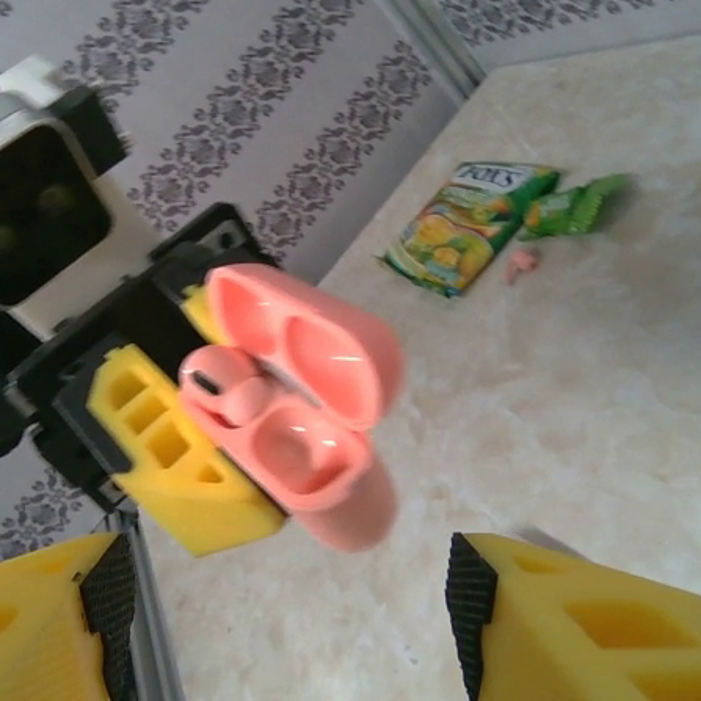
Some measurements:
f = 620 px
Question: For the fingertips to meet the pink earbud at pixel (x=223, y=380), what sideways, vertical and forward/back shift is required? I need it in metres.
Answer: Left: 0.015 m; up: 0.004 m; forward: 0.049 m.

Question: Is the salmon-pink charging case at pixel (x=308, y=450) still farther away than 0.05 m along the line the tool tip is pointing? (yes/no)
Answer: No.

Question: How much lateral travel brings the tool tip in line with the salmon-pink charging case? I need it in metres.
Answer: Right: 0.003 m.

